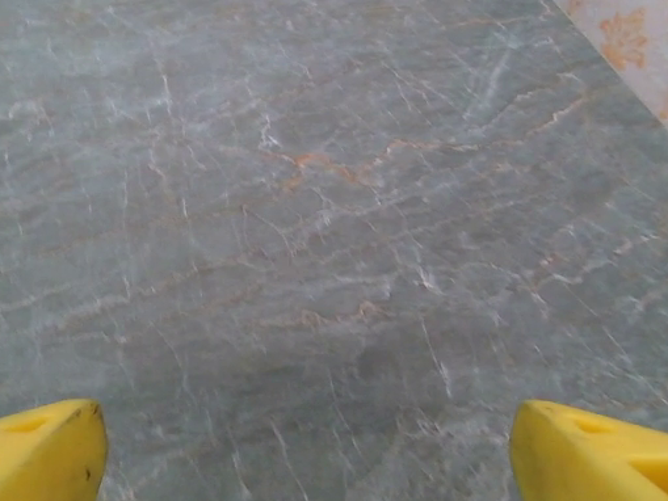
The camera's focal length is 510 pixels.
Measured from the camera, is the point at 542,51 farther than the point at 344,491? True or false? true
Measured from the camera, is the point at 289,395 farther than the point at 26,213? True or false? false
Measured from the camera, is the point at 50,460 farther than the point at 584,9? True or false? false
Give the depth of the point at 79,280 relative to the camera. Answer in centimeters. 19.1 centimetres
In the actual world, the point at 542,51 is how far from the point at 50,460, in centimeters? 34.6 centimetres
